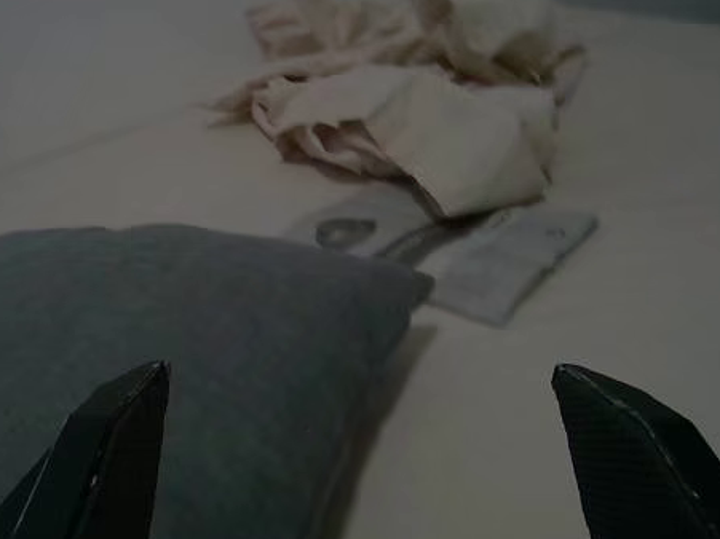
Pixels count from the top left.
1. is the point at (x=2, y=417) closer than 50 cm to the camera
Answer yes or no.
Yes
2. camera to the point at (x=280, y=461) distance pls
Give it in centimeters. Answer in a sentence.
Looking through the camera, the point at (x=280, y=461) is about 23.1 cm away.
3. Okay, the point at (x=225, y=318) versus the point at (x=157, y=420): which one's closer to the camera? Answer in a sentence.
Of the point at (x=225, y=318) and the point at (x=157, y=420), the lower depth value goes to the point at (x=157, y=420).
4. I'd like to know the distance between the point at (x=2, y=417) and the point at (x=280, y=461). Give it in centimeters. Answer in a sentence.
The point at (x=280, y=461) lies at a distance from the point at (x=2, y=417) of about 10.4 cm.
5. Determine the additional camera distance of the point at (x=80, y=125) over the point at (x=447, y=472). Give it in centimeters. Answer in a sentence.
Behind the point at (x=447, y=472), at a greater camera distance, sits the point at (x=80, y=125), by 55.6 cm.
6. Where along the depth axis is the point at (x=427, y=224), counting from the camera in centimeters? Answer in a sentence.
The camera sees the point at (x=427, y=224) at a depth of 49.6 cm.
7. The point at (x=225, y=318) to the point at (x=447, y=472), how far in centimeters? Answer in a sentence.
In the real scene, the point at (x=225, y=318) and the point at (x=447, y=472) are separated by 12.2 cm, point to point.
